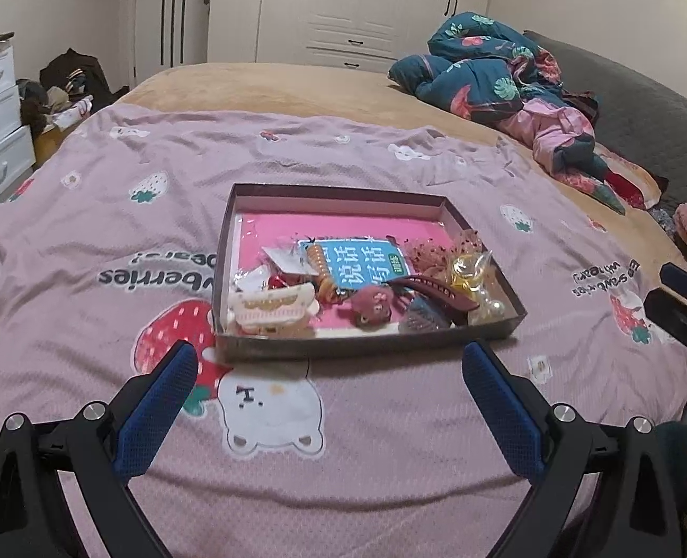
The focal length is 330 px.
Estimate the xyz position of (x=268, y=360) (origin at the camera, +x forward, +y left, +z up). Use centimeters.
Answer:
(25.8, 6.1, -6.7)

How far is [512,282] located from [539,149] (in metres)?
0.746

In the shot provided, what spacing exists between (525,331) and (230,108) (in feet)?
2.678

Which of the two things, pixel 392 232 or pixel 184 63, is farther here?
pixel 184 63

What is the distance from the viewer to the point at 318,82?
3.654ft

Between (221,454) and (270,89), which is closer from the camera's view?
(221,454)

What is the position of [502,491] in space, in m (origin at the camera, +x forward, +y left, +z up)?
(0.200, -0.130, -0.174)

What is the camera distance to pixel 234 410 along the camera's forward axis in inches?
8.58

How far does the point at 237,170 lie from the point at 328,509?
44.2cm

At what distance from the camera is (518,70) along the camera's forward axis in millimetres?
980

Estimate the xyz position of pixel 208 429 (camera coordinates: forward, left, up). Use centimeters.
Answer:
(20.0, 9.3, -10.8)

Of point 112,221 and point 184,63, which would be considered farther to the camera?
point 184,63

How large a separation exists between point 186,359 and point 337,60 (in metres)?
2.806

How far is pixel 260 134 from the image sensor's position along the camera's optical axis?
1.900 feet

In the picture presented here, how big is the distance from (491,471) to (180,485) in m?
0.231

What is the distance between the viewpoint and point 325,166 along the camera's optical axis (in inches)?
19.66

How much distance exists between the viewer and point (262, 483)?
182 millimetres

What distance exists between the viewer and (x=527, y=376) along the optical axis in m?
0.285

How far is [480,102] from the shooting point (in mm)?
1050

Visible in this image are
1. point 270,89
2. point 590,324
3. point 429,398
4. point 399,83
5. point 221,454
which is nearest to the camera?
point 221,454

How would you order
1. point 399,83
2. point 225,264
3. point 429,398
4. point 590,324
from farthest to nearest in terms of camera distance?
point 399,83
point 590,324
point 225,264
point 429,398

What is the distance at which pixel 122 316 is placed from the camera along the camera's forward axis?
0.251m

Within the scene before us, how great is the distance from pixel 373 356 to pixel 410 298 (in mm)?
88
